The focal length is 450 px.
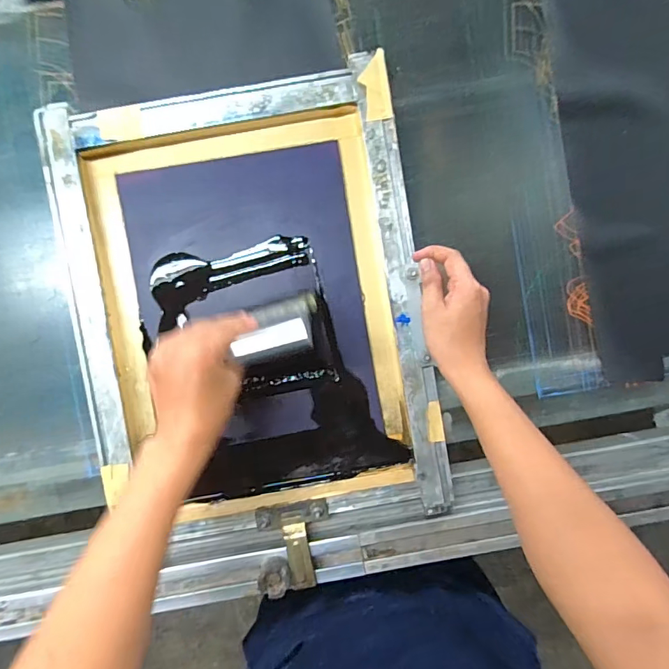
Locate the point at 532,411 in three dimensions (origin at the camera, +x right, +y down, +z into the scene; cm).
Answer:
(24.5, 9.5, 56.3)

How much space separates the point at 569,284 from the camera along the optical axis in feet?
1.827

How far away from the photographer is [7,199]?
0.540 meters

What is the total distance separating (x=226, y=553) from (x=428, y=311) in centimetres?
37.9

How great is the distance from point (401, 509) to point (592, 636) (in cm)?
25.5

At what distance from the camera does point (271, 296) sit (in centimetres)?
54.6

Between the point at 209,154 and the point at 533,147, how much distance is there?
38.0cm

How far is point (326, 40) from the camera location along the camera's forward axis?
0.538 metres

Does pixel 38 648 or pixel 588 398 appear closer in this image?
pixel 38 648

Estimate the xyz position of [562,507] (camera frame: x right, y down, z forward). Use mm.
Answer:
(185, 141, 368)

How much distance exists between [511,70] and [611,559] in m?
0.527

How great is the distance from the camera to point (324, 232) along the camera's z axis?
543 millimetres

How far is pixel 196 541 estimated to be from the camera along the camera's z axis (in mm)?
546

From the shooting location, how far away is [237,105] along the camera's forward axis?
1.690 feet

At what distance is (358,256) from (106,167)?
0.305 metres

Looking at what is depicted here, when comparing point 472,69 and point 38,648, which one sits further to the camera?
point 472,69

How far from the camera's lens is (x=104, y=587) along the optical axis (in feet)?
1.047

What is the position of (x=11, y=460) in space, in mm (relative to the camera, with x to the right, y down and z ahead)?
(-397, 155, 551)

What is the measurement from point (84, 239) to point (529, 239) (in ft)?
1.715

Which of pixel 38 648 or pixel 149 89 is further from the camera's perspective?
pixel 149 89

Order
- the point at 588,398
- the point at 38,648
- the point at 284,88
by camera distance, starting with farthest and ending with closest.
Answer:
the point at 588,398 → the point at 284,88 → the point at 38,648

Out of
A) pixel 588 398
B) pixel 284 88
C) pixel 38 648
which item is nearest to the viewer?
pixel 38 648

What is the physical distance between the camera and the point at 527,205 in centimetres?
55.0
